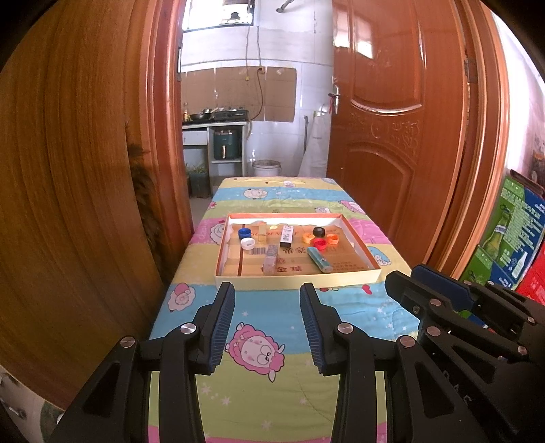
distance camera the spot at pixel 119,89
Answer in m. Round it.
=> roughly 0.17 meters
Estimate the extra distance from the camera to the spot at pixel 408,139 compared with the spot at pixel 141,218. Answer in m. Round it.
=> roughly 0.33 meters
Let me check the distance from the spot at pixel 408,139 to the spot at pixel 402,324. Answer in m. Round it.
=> roughly 0.71 meters
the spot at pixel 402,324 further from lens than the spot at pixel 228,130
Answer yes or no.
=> no
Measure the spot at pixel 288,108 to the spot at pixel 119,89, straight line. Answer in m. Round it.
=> roughly 2.25 meters
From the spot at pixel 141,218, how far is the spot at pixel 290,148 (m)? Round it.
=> roughly 2.23 meters
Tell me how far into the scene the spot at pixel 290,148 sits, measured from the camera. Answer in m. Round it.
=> roughly 2.26 meters
